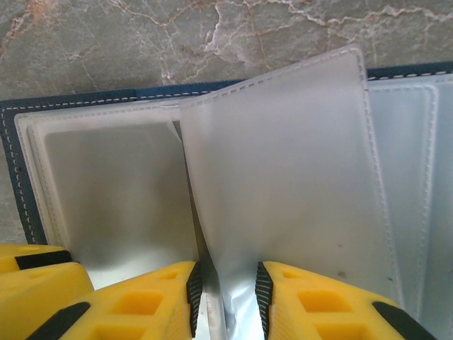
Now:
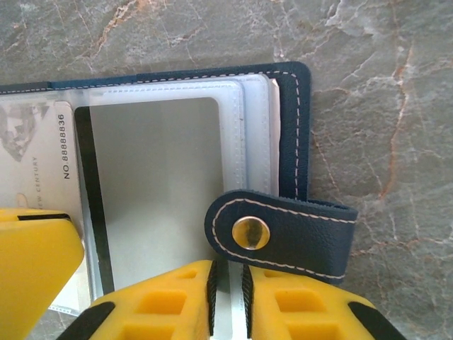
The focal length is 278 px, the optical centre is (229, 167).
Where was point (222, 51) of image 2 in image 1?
[116, 70]
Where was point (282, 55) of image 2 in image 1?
[169, 77]
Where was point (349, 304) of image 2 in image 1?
on the gripper
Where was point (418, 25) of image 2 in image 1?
[281, 56]
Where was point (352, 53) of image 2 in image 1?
[228, 78]
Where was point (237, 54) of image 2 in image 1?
[129, 73]
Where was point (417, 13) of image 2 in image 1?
[280, 45]
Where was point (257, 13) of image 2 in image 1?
[144, 35]
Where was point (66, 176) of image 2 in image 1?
out of view
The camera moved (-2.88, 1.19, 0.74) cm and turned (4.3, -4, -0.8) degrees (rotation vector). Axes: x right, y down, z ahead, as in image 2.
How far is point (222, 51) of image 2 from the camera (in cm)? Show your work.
In image 1: (116, 70)
Lens distortion: small
Without the rotation = (116, 70) rotated by (-4.3, 4, 0.8) degrees = (141, 94)
Disparity in x = 141 − 222 = -81 px
Pixels from centre = 141 − 229 = -88 px
Depth = (focal length × move right − pixels from centre × move ahead) / disparity = (278 × (-2.88) − (-88) × 0.74) / (-81) = (-800.64 − (-65.12)) / (-81) = -735.52 / (-81) = 9.1 cm
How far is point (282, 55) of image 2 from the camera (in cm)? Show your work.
In image 1: (169, 77)
Lens distortion: small
Without the rotation = (169, 77) rotated by (-4.3, 4, 0.8) degrees = (191, 100)
Disparity in x = 191 − 282 = -91 px
Pixels from centre = 191 − 229 = -38 px
Depth = (focal length × move right − pixels from centre × move ahead) / disparity = (278 × (-2.88) − (-38) × 0.74) / (-91) = (-800.64 − (-28.12)) / (-91) = -772.52 / (-91) = 8.5 cm
